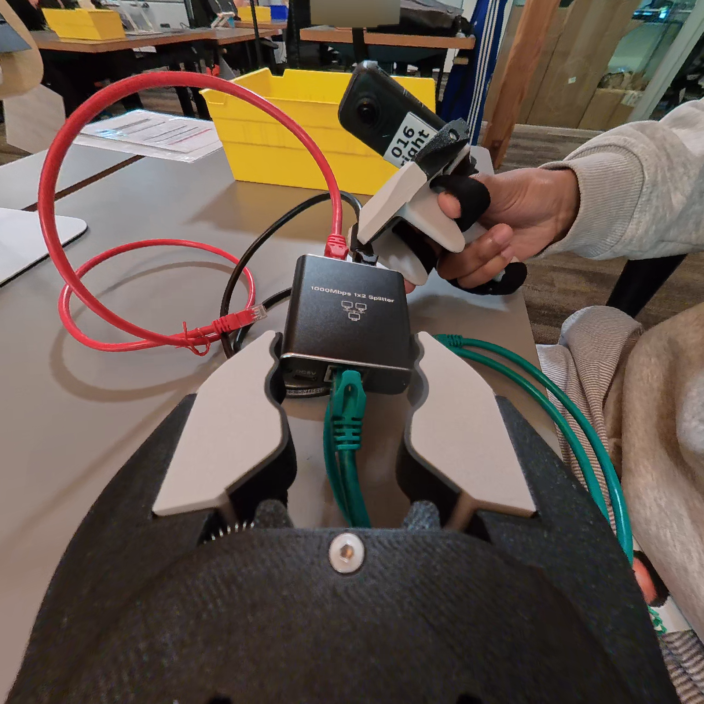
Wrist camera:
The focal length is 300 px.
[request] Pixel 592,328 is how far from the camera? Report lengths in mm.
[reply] 341 millimeters.
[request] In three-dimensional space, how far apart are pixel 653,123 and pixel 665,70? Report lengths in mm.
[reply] 4032 millimeters.
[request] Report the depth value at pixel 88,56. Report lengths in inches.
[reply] 65.8 inches.
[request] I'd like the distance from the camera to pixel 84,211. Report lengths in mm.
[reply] 372 millimeters.
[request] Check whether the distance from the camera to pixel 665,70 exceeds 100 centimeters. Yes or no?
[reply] Yes.
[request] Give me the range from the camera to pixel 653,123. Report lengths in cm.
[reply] 24.9 centimeters.
